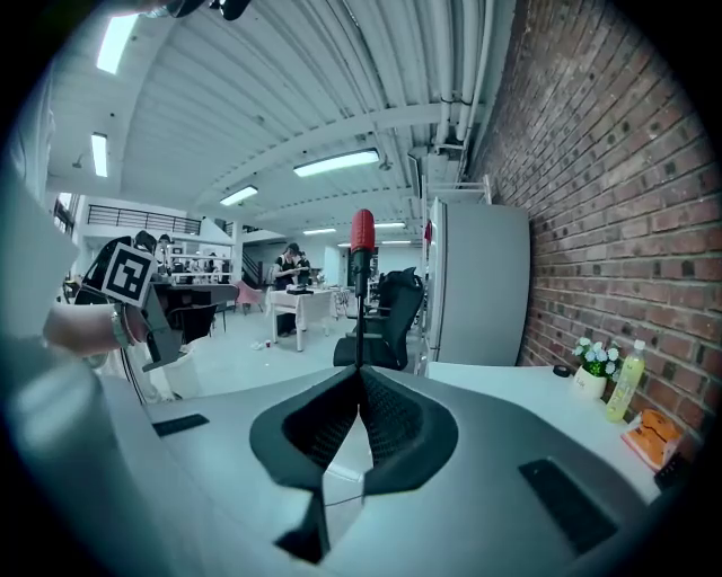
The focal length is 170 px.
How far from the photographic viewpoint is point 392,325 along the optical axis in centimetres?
141.8

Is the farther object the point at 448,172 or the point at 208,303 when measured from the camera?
the point at 448,172

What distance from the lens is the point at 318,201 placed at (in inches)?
145.70

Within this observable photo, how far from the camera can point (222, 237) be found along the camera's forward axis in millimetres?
3739

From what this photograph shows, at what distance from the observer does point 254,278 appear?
14.833 feet

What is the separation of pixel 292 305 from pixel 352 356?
1.24 m

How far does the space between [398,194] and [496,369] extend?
3.45 meters

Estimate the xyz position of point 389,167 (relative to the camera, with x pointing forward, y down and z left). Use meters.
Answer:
(1.905, -1.509, -0.365)

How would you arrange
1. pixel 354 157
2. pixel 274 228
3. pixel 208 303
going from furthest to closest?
pixel 274 228 > pixel 354 157 > pixel 208 303

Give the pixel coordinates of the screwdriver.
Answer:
(362, 242)

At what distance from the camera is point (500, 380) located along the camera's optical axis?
450 millimetres

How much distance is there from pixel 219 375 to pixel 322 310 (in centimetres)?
154.5

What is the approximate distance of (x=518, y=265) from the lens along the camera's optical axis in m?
0.71

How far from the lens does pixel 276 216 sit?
4330 mm

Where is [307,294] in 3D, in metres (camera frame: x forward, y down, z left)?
(2.122, 0.120, 0.688)

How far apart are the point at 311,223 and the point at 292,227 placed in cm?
56.0

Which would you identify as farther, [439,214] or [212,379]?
[212,379]

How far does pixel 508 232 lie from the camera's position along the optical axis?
718mm
